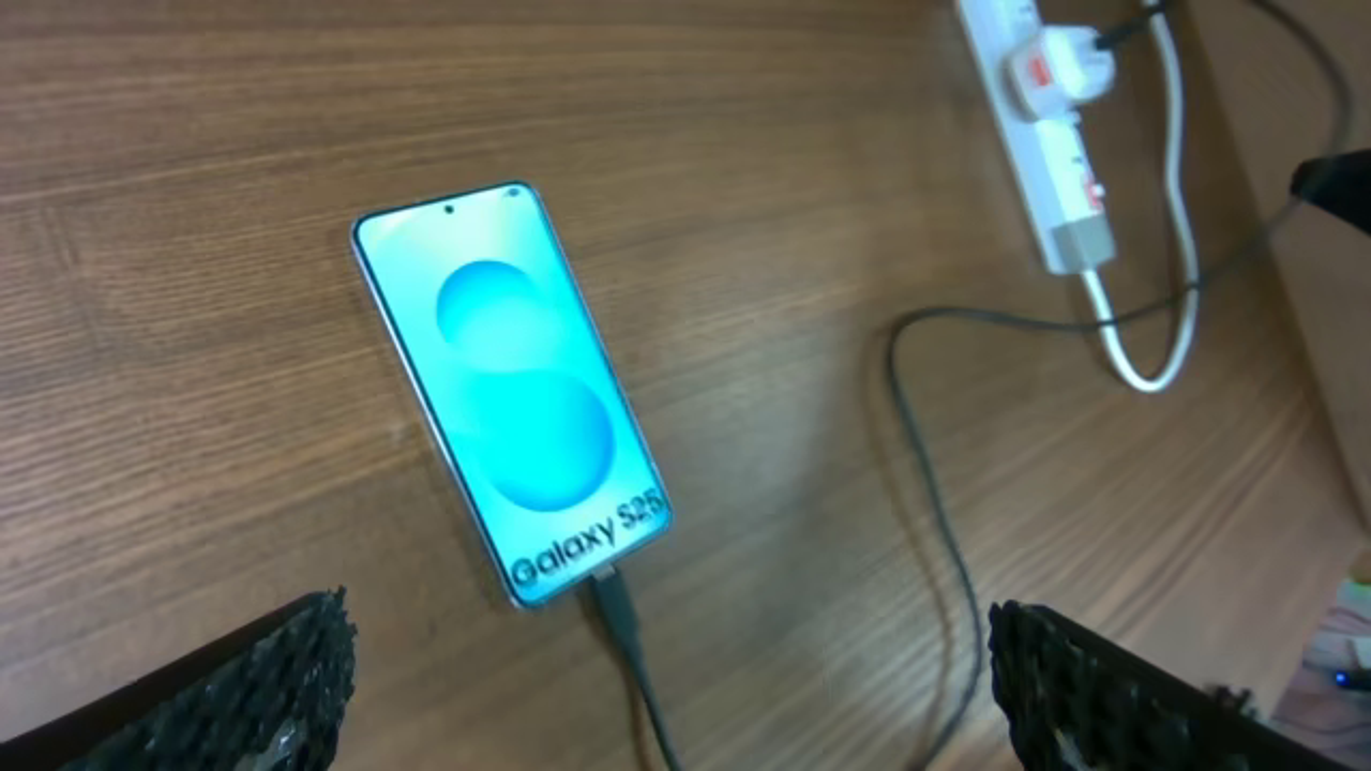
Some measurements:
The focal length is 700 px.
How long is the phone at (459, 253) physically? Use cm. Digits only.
14.3
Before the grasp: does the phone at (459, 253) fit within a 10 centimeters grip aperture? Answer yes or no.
yes
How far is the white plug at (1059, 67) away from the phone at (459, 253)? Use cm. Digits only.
37.9
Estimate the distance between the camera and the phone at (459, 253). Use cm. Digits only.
24.6
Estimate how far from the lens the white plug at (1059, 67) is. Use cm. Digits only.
41.6
